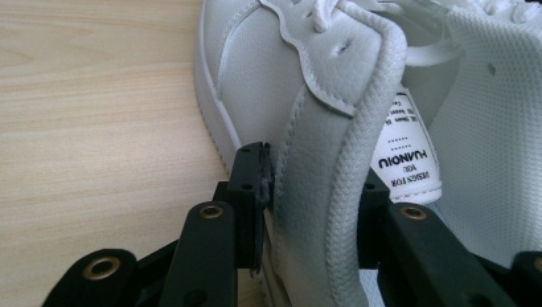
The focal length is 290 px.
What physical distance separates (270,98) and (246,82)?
33mm

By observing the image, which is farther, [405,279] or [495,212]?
[495,212]

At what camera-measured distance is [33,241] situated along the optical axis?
0.398 ft

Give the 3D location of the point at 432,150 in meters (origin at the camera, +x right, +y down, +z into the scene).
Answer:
(0.074, -0.002, 0.130)

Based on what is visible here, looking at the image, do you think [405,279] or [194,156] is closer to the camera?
[405,279]

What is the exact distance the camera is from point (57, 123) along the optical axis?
147 millimetres

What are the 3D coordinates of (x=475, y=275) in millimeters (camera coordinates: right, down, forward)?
(37, 22, 52)

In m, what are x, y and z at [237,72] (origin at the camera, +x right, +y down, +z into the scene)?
(-0.015, -0.036, 0.125)

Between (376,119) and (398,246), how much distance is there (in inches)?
1.12

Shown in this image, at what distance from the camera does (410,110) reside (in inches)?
5.15

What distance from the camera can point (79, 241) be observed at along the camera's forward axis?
12.5 centimetres

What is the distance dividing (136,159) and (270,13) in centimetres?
9.7

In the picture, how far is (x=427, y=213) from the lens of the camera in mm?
69

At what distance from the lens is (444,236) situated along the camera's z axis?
62 millimetres

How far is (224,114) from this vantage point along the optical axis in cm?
13.5

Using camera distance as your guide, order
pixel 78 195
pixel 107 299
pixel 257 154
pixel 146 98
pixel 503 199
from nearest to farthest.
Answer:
pixel 107 299
pixel 257 154
pixel 503 199
pixel 78 195
pixel 146 98

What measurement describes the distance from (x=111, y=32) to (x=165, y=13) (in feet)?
0.129

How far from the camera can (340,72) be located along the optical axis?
7.0 cm

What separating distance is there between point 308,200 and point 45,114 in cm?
15.1

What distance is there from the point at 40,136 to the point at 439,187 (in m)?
0.194

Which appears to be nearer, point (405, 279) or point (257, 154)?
point (405, 279)

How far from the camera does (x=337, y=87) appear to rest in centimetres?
7.0

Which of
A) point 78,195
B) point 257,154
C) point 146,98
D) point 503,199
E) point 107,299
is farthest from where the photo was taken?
point 146,98
